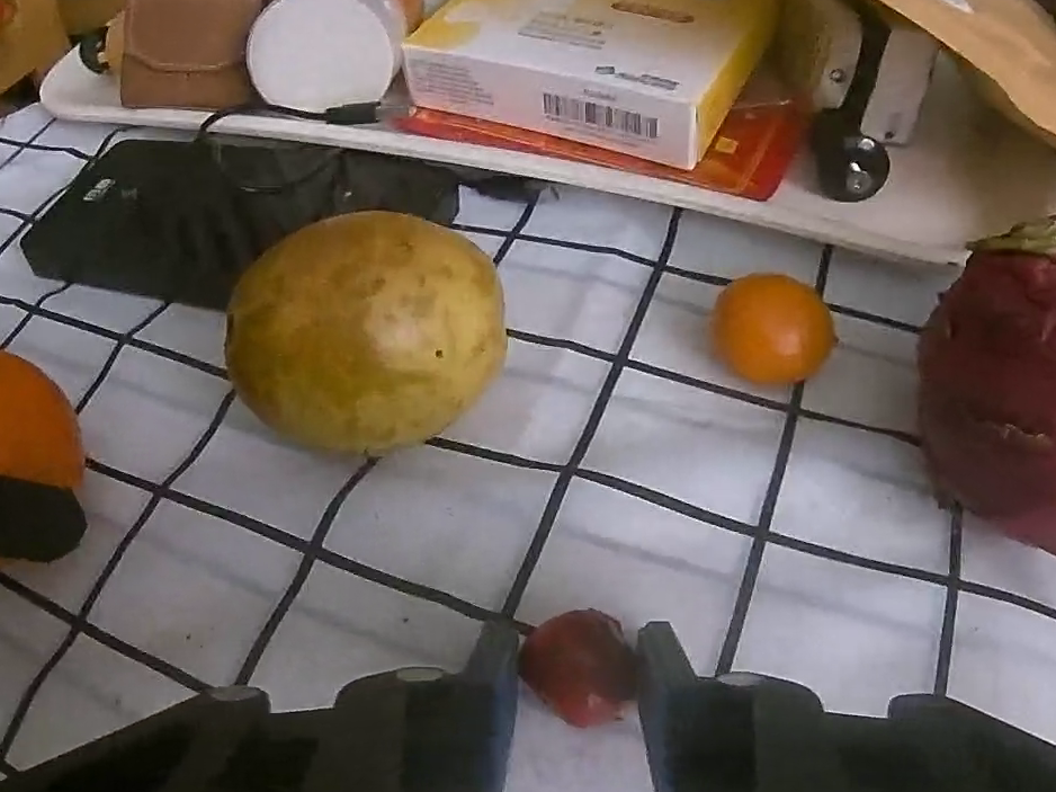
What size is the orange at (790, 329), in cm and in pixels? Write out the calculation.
Physical span ~ 3.1 cm
Opposite edges: (712, 329), (834, 329)
Span in pixels = 834 - 712 = 122 px
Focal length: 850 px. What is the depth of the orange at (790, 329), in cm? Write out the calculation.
Depth = focal length * physical span / span in pixels = 850 * 3.1 / 122 = 21.6 cm
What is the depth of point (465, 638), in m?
0.171
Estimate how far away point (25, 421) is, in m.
0.158
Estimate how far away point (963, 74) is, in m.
0.263
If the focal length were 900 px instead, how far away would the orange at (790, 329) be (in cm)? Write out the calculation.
Depth = focal length * physical span / span in pixels = 900 * 3.1 / 122 = 22.9 cm
